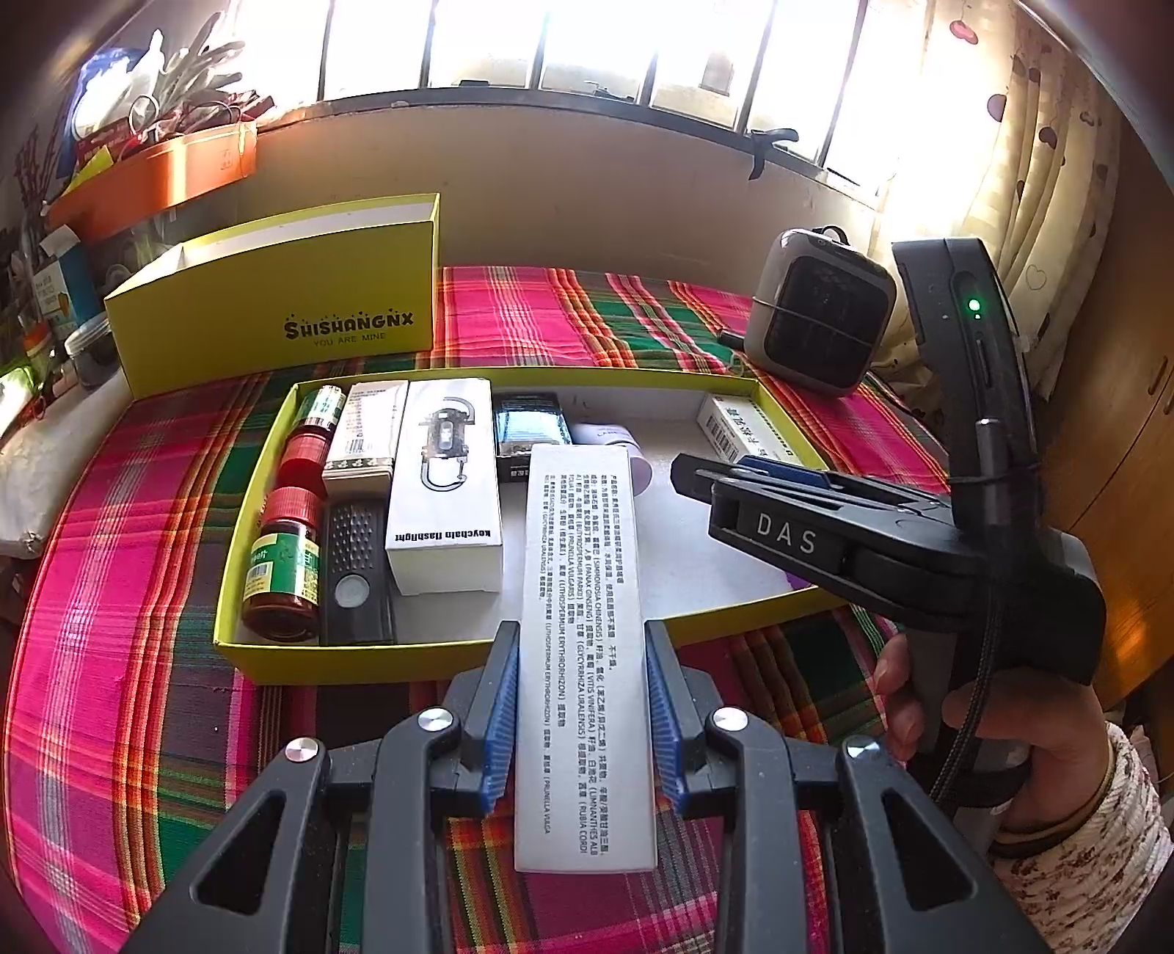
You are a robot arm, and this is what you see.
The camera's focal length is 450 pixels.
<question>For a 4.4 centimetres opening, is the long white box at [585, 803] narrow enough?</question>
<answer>yes</answer>
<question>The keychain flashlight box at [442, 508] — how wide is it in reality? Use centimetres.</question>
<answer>4.1 centimetres</answer>
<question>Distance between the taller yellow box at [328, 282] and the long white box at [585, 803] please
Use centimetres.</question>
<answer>30.3 centimetres</answer>
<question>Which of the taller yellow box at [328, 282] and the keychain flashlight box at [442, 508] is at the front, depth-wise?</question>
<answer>the keychain flashlight box</answer>
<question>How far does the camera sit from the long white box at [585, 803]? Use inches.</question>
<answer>3.4 inches</answer>
